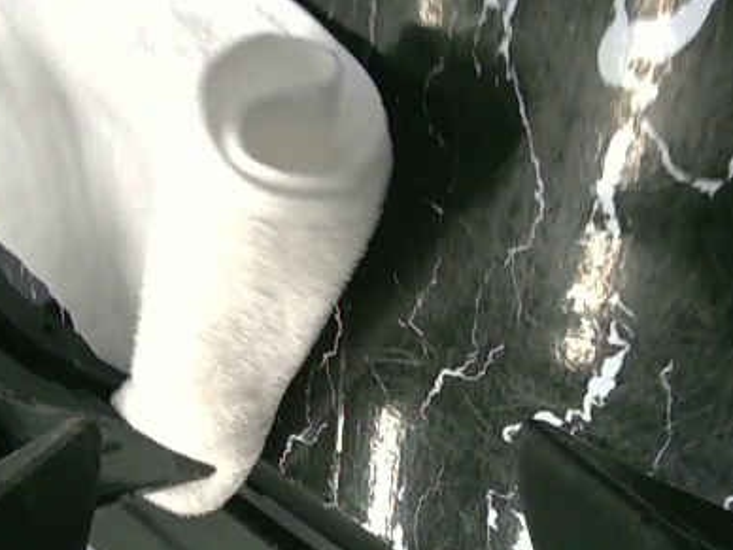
The Euclidean distance from the surface at (63, 537) to the surface at (259, 44) measures 5 inches.
The Euclidean distance from the surface at (410, 103) to the surface at (12, 545) measures 6 inches.
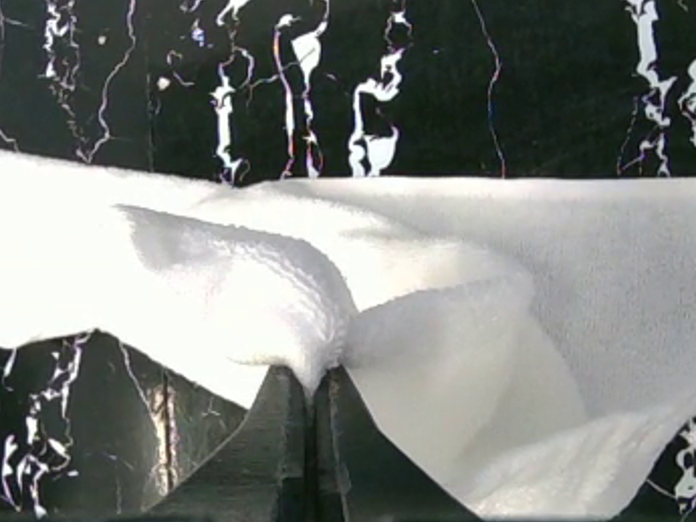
The Euclidean distance from the surface at (27, 335) to the surface at (144, 422) measures 3 inches.
The Euclidean distance from the surface at (148, 347) to the surface at (323, 89) measures 6 inches.
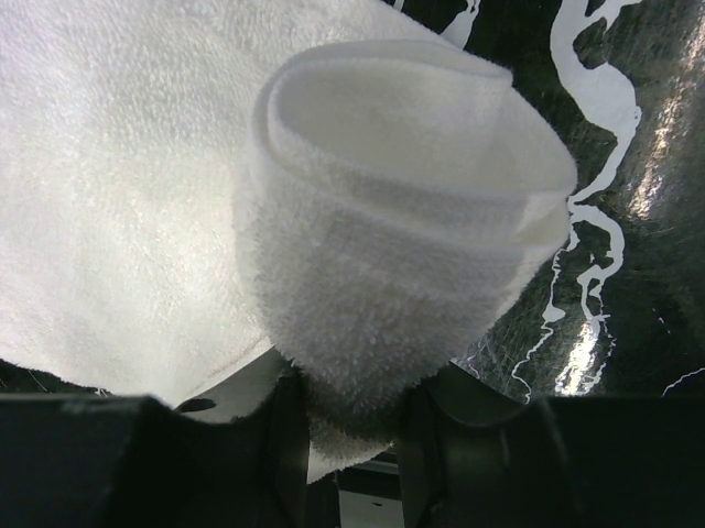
The Euclidean distance from the surface at (50, 510) to the surface at (510, 92) measures 4 inches.
The Euclidean distance from the surface at (686, 372) to the surface at (592, 150) measures 4 inches.
